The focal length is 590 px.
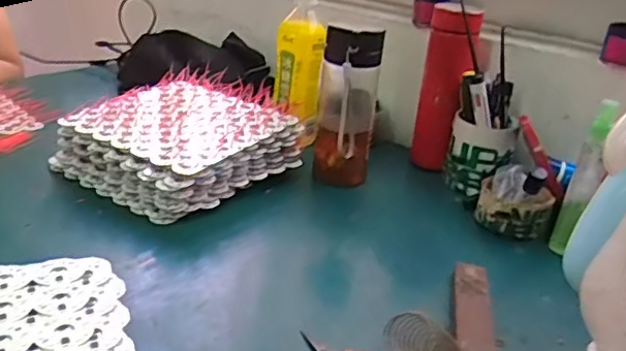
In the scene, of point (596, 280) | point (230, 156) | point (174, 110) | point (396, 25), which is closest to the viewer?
point (596, 280)

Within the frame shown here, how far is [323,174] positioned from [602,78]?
339mm

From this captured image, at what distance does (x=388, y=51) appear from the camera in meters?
0.850

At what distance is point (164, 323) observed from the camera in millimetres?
478

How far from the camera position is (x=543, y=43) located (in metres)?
0.721

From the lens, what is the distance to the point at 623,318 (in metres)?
0.390

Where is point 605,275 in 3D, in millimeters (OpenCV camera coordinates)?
(195, 66, 392)

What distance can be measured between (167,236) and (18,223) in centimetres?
15.1

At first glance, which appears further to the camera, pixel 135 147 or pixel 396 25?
pixel 396 25

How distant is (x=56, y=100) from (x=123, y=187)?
0.554 metres

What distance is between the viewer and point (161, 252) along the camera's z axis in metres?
0.566

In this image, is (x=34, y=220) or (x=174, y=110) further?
(x=174, y=110)

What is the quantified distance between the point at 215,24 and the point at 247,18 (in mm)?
65

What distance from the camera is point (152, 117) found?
0.712m

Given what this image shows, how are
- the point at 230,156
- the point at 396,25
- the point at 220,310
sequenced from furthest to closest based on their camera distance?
1. the point at 396,25
2. the point at 230,156
3. the point at 220,310

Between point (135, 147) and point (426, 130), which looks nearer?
point (135, 147)

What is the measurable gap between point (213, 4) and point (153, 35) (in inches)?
4.73

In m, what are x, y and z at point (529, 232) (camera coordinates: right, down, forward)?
(0.232, 0.061, 0.631)

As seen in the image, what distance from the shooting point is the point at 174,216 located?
622mm

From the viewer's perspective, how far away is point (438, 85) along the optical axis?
2.429 ft

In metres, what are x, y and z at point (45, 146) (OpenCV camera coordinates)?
(-0.344, -0.038, 0.757)

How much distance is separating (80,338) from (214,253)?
0.863 feet

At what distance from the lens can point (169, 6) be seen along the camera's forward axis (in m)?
1.063
